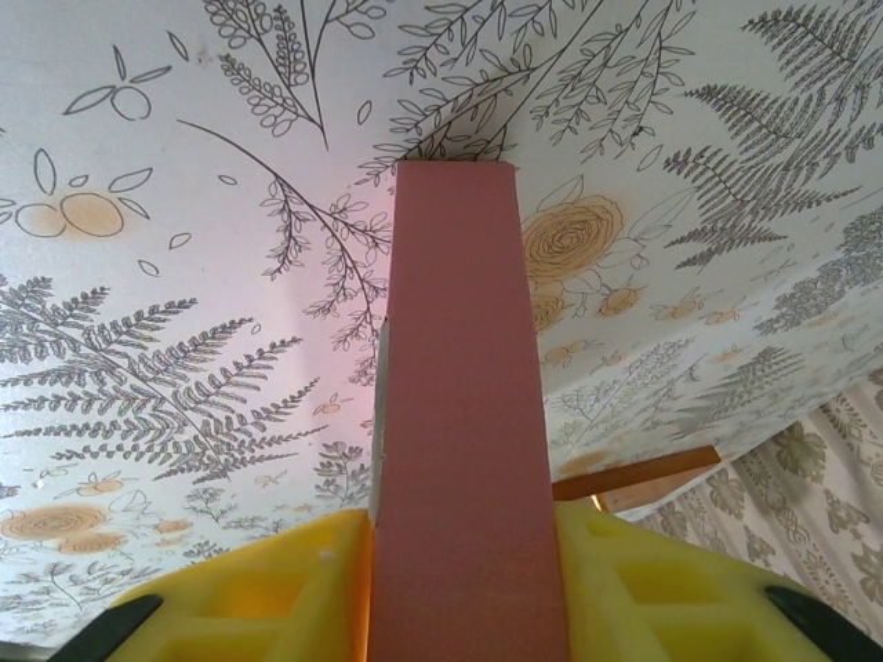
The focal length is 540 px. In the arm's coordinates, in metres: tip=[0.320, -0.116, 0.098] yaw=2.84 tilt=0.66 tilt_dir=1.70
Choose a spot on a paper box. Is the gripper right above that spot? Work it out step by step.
Paper box: at (455, 345)
Going straight down, the gripper lands at: (348, 199)
Error right in the image ~ 0.009 m
Error up in the image ~ 0.013 m, ignoring height (the point only appears below the landing spot because of the viewpoint)
Image right, in the arm's axes = (cos(yaw), sin(yaw)) = (cos(2.84), sin(2.84)) = (-0.955, 0.297)
Image up, in the arm's axes = (-sin(yaw), cos(yaw)) = (-0.297, -0.955)
Move = error right * image right + error up * image up = 0.009 * (-0.955, 0.297) + 0.013 * (-0.297, -0.955) = (-0.012, -0.010) m
New position = tip + move = (0.320, -0.116) + (-0.012, -0.010) = (0.308, -0.126) m
Distance to move = sqrt((-0.012)**2 + (-0.010)**2) = 0.016 m
Lined up (within 0.02 m)? 0.016 < 0.02, so yes
